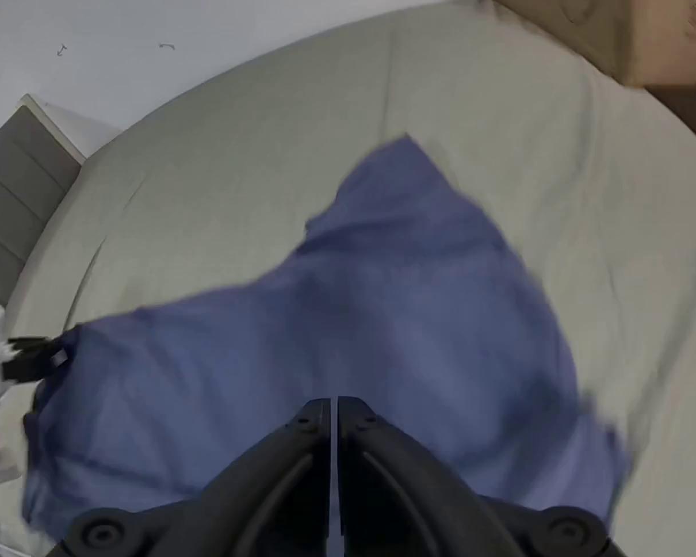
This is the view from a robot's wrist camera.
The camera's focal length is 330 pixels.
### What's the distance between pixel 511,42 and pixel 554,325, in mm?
Looks like 542 mm.

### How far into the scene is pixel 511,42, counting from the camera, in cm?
Roughly 45.0 cm.

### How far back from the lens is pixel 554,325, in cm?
21.6 cm or so.

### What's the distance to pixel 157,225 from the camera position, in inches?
17.7 in from the camera.

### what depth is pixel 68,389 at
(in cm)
Looks like 32.2 cm.

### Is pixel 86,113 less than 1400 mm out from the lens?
Yep.

